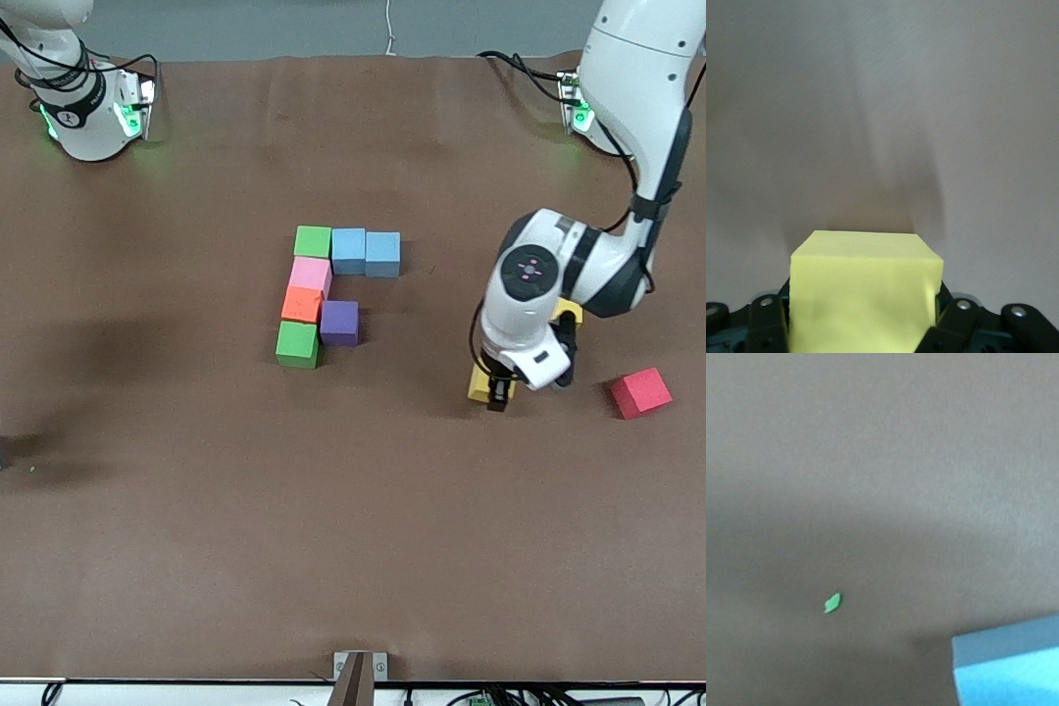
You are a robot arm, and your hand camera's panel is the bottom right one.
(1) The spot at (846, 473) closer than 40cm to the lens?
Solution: Yes
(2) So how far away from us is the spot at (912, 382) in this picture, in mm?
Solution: 250
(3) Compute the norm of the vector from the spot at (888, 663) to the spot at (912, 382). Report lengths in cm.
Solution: 12.0
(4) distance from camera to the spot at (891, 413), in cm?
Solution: 25.1
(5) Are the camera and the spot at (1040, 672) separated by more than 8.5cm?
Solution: Yes
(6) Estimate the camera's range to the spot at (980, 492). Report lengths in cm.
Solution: 24.7
